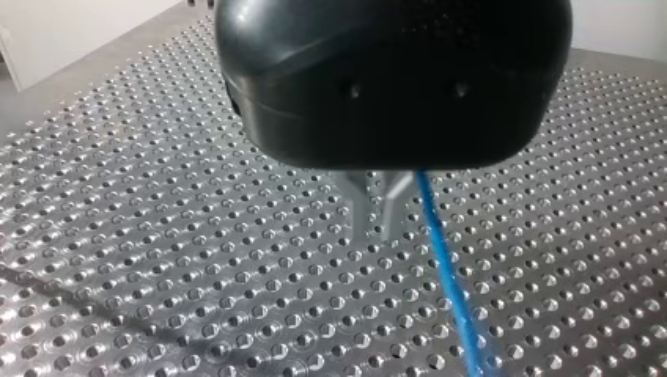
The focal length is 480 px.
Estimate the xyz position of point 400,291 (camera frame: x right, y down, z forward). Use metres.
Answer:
(0.038, 0.056, 0.291)

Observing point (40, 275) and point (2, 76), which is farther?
point (2, 76)

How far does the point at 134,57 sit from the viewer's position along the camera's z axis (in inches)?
20.65

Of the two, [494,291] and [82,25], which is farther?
[82,25]

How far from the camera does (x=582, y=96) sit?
1.674ft

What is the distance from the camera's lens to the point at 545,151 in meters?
0.422

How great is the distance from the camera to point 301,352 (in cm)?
25.5

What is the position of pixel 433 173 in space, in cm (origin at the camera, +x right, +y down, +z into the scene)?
(7.8, -2.1, 38.6)

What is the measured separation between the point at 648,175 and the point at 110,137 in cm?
45.2

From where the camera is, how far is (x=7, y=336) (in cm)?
25.3

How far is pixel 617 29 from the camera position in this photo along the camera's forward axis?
0.864 meters

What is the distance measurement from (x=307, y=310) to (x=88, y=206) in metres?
0.176

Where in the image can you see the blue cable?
[445, 275]

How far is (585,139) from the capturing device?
1.448ft

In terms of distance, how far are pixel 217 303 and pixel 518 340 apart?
171 mm

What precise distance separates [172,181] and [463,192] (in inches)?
8.79

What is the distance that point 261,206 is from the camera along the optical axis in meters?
0.344

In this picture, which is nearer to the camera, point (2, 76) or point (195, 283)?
point (195, 283)
